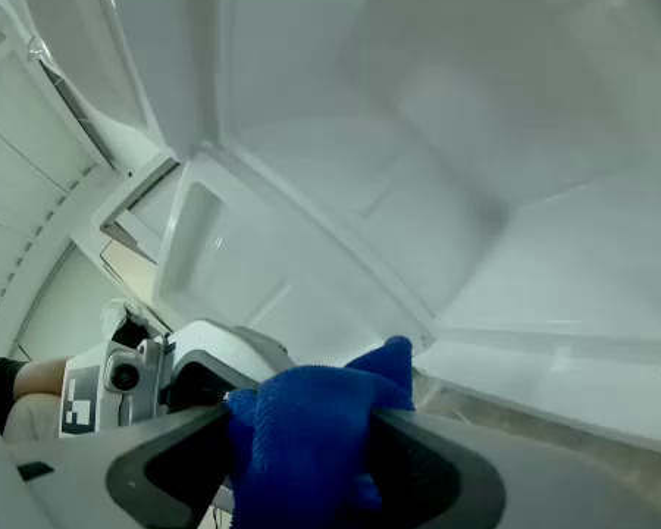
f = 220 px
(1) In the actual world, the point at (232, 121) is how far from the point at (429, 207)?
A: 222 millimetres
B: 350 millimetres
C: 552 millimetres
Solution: A
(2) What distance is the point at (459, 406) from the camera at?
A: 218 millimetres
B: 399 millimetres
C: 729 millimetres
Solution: A
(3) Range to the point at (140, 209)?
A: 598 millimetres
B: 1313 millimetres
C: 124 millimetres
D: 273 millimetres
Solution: A
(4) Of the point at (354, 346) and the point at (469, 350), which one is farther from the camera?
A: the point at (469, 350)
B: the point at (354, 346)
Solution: B
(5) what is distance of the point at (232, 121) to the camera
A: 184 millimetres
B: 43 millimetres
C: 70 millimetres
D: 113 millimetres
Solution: A
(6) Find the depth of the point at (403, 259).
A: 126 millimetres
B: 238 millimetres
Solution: B
